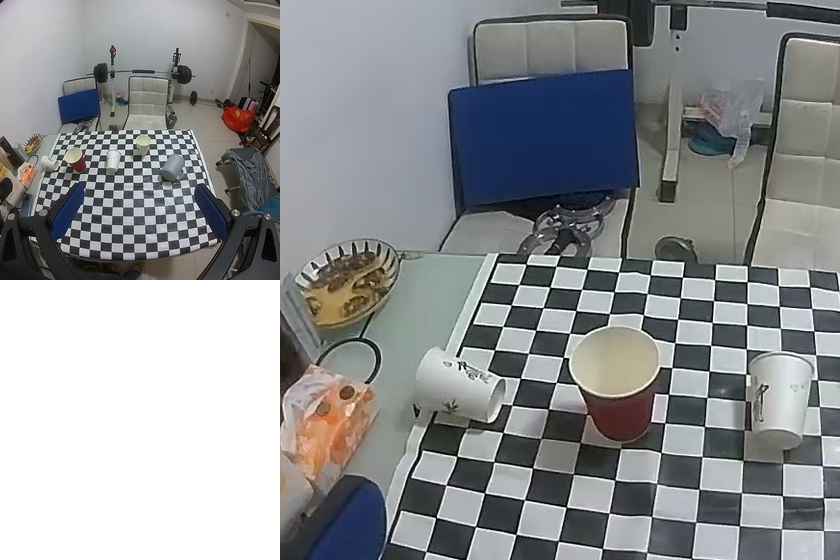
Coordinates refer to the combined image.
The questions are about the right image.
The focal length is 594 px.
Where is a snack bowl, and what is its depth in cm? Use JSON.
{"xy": [347, 280], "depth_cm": 82.3}
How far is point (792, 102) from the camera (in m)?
1.277
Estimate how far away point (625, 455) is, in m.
0.629
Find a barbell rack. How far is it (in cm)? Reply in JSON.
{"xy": [794, 10], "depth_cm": 181.3}
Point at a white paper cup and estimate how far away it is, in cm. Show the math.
Location: (460, 386)
Endpoints: (449, 419), (469, 363)
Size in the image = √((469 − 449)² + (419 − 363)²) = 59 px
True size ≈ 6.7 cm
Depth = focal length × true size ÷ size in the image = 594 × 6.7 ÷ 59 = 67.5 cm
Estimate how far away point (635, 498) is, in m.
0.593
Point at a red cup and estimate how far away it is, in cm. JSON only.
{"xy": [617, 383], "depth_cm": 59.0}
